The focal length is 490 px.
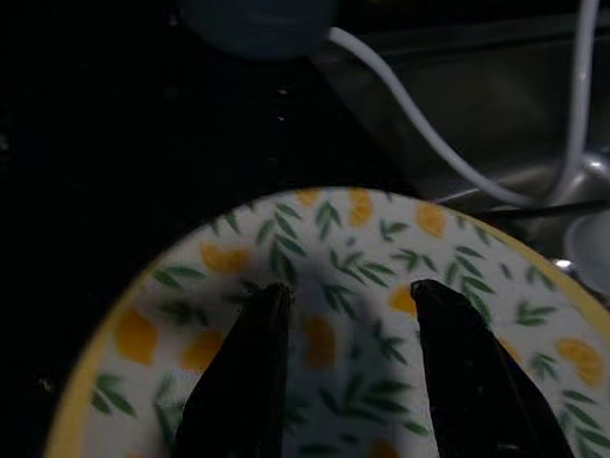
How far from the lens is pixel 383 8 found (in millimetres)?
404

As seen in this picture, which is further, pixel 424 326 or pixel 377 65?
pixel 377 65

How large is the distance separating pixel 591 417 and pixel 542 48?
0.407m

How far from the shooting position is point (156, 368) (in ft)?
0.504

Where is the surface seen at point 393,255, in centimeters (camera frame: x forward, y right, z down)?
(18.8, 3.5, 1.0)

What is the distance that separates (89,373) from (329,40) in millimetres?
294

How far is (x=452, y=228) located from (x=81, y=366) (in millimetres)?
146

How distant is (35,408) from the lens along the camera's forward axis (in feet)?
0.537

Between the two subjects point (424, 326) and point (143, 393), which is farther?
point (143, 393)

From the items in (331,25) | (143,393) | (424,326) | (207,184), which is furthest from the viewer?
(331,25)

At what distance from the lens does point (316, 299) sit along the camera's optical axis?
174 millimetres

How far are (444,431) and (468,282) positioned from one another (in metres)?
0.113

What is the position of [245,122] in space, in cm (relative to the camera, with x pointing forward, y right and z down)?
(28.1, -3.5, -6.2)

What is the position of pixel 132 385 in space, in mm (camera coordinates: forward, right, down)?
(149, -53, 48)

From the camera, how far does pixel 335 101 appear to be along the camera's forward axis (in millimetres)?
312

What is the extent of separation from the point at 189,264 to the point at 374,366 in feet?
0.251

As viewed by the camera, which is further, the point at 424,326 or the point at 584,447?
the point at 584,447

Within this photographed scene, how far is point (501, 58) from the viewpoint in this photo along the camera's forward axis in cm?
44.6

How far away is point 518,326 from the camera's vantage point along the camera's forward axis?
187mm

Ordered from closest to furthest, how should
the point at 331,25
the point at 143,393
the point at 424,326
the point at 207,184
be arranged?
the point at 424,326 < the point at 143,393 < the point at 207,184 < the point at 331,25

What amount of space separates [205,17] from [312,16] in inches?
2.72

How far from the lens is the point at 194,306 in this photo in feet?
0.559

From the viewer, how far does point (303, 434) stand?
151mm
